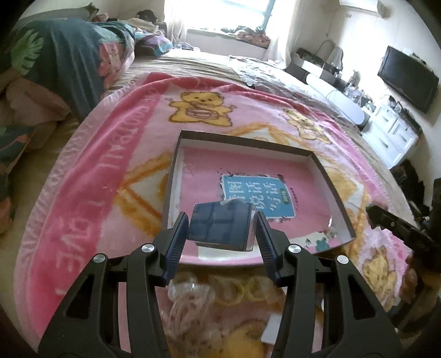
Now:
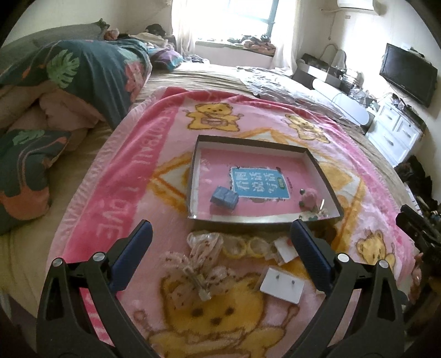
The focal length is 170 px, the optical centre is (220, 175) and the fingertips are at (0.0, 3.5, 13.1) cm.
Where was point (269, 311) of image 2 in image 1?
out of view
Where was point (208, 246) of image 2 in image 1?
[195, 306]
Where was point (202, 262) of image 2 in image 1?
[188, 328]
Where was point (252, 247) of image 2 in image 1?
[251, 290]
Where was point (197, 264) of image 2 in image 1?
[180, 330]
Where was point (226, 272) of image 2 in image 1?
[220, 334]
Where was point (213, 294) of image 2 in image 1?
[204, 356]
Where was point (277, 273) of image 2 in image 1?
[281, 318]
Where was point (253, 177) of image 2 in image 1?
[250, 189]
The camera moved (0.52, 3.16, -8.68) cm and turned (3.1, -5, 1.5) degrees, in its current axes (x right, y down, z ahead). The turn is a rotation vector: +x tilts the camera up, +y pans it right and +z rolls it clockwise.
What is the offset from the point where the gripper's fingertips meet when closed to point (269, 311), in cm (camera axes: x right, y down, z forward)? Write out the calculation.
Match in image 1: out of view, so can't triangulate
Estimated depth: about 17.0 cm
Right of the camera: about 6.8 cm
Down from the camera: about 18.6 cm
From the fingertips = (right, down, depth) - fingertips = (6.8, 18.6, 17.0) - (0.0, 3.5, 13.1) = (6.8, 15.1, 3.9) cm
Between the fingers? no
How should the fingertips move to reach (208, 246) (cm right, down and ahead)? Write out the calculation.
Match in image 1: (195, 306)
Lens distortion: too large to triangulate
Estimated depth: about 19.5 cm
Right of the camera: about -1.4 cm
Down from the camera: about 8.6 cm
From the fingertips = (right, down, depth) - fingertips = (-1.4, 8.6, 19.5) - (0.0, 3.5, 13.1) = (-1.4, 5.1, 6.4) cm
Between the fingers? no
